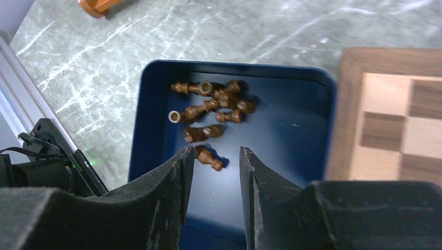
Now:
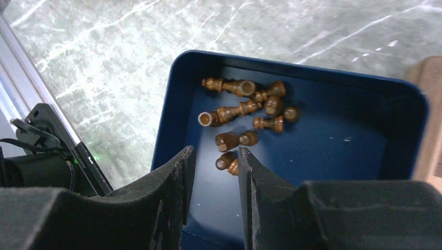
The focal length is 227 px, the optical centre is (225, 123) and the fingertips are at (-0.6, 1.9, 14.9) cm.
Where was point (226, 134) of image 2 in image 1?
[192, 127]
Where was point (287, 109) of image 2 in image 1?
[239, 103]
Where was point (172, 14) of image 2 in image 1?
[147, 32]
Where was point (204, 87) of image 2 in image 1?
[174, 91]
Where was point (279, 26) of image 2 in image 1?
[233, 35]
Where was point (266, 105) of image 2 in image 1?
[221, 101]
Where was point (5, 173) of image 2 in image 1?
[13, 177]
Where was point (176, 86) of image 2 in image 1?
[148, 91]
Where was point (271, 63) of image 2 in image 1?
[225, 65]
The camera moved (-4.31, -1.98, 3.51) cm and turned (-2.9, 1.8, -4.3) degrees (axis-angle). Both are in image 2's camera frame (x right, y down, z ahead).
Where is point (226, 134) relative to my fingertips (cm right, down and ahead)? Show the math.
In image 1: (192, 127)
Lens distortion: small
With the camera's turn undone = (192, 127) rotated by (2.9, -1.8, 4.3) degrees = (185, 113)
Shift in x = 185 - 226 = -41 px
Pixels from centre = 185 - 225 = -40 px
Depth = (focal length × move right - pixels from centre × move ahead) / shift = (227 × (-4.31) - (-40) × 3.51) / (-41) = (-978.37 - (-140.4)) / (-41) = -837.97 / (-41) = 20.4 cm
Right of the camera = (x - centre x) × depth / focal length = (226 - 225) × 20.4 / 227 = 0.1 cm
Down from the camera = (y - centre y) × depth / focal length = (134 - 123) × 20.4 / 227 = 1.0 cm
From the fingertips = (right, down, depth) - fingertips = (0.1, 1.0, 20.4) - (-0.6, 1.9, 14.9) = (0.7, -0.9, 5.5) cm
Would the fingertips close on that exact spot? no
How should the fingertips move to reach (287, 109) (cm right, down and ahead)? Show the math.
In image 1: (239, 103)
Lens distortion: small
With the camera's turn undone = (239, 103) rotated by (2.9, -1.8, 4.3) degrees = (234, 92)
Shift in x = 234 - 287 = -53 px
Pixels from centre = 234 - 225 = 9 px
Depth = (focal length × move right - pixels from centre × move ahead) / shift = (227 × (-4.31) - 9 × 3.51) / (-53) = (-978.37 - 31.59) / (-53) = -1009.96 / (-53) = 19.1 cm
Right of the camera = (x - centre x) × depth / focal length = (287 - 225) × 19.1 / 227 = 5.2 cm
Down from the camera = (y - centre y) × depth / focal length = (109 - 123) × 19.1 / 227 = -1.2 cm
From the fingertips = (right, down, depth) - fingertips = (5.2, -1.2, 19.1) - (-0.6, 1.9, 14.9) = (5.8, -3.1, 4.2) cm
Would the fingertips close on that exact spot? no
